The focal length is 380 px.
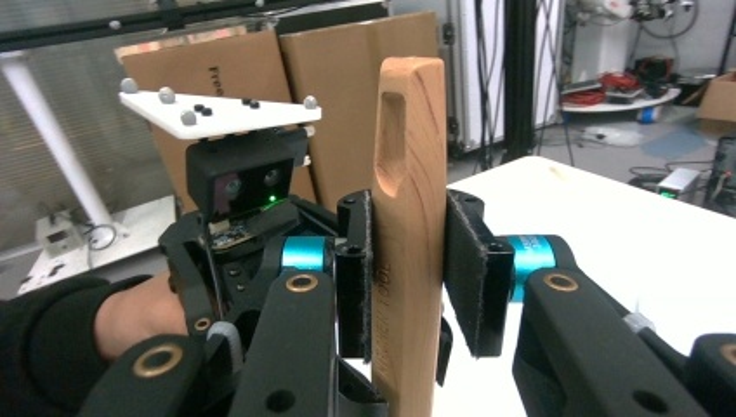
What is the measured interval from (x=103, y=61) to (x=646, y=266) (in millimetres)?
2443

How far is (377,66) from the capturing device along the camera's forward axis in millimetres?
1802

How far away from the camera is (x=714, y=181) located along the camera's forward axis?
140.9 centimetres

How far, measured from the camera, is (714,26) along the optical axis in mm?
2661

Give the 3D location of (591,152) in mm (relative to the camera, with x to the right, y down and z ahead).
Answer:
(1329, -332, 2233)

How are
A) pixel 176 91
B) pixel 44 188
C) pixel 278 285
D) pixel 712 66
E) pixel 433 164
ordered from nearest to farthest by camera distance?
1. pixel 278 285
2. pixel 433 164
3. pixel 176 91
4. pixel 44 188
5. pixel 712 66

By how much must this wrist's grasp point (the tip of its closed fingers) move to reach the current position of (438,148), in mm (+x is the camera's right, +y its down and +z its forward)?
(8, -20, -24)

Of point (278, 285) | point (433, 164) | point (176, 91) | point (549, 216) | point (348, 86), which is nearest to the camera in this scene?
point (278, 285)

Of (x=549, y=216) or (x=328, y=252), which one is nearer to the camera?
(x=328, y=252)

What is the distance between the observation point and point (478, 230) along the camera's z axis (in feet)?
0.270

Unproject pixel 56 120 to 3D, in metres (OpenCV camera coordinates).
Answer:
(-1.443, -0.404, 1.735)

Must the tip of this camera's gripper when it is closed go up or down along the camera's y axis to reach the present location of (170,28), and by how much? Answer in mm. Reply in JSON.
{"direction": "up", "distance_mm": 447}

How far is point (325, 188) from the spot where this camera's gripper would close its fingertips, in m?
1.805

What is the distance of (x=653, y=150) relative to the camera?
2112mm

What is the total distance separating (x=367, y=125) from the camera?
6.156 feet

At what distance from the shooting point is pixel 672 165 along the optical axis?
6.347 ft

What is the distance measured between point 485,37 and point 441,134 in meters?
1.475

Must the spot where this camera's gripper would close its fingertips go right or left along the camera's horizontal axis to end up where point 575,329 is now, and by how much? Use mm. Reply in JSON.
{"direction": "right", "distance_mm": 22}

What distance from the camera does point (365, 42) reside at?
1739 mm

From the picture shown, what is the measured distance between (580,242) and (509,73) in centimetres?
107.7

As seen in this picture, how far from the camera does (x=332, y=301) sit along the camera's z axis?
0.210 feet

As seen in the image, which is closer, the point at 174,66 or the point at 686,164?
the point at 174,66

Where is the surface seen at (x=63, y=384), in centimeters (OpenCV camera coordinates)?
(-19.4, 11.3, 23.9)

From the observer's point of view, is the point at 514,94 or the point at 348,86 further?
the point at 348,86

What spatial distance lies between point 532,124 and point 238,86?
4.029 feet

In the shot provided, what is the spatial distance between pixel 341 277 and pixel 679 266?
46.3 cm

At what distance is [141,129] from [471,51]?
74.13 inches
